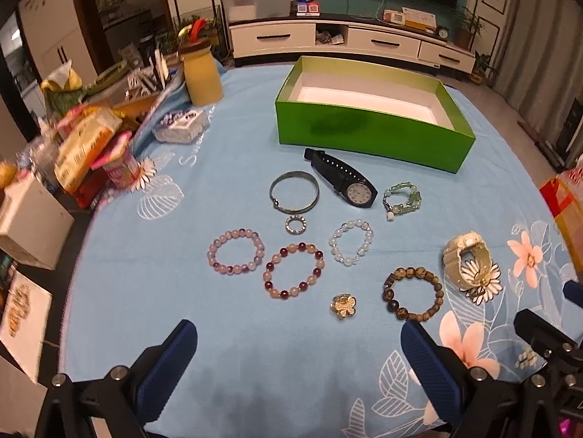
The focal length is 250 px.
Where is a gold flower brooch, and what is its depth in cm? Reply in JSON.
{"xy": [343, 306], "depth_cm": 21.4}
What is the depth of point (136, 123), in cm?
36.1
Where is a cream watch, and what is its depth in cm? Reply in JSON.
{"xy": [469, 260], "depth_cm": 24.4}
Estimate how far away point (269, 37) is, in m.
1.266
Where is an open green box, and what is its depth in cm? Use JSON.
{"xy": [373, 133], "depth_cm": 28.9}
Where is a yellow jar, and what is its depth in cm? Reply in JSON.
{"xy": [201, 78], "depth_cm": 36.0}
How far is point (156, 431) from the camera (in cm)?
16.2
